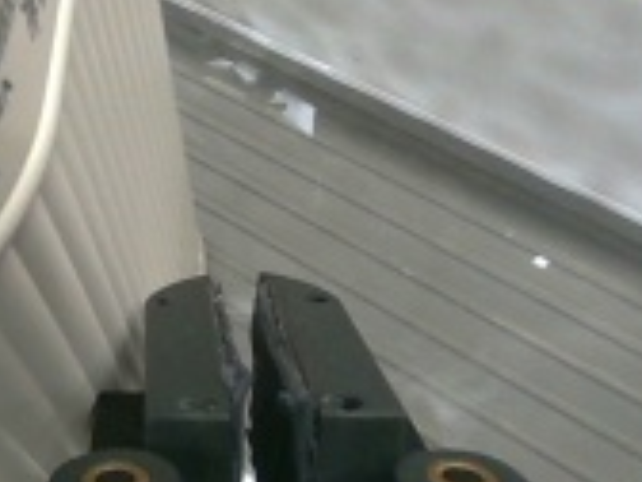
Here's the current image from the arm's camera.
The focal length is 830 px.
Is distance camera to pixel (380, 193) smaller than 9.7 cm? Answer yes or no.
No.
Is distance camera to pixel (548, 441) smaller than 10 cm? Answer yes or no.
No.
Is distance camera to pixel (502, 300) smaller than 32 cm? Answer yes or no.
Yes.
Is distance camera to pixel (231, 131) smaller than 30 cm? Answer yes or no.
Yes.
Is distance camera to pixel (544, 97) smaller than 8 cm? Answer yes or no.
No.
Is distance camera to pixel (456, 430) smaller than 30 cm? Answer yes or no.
Yes.
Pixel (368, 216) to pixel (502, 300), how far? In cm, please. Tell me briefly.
About 3.5 cm, straight-line.
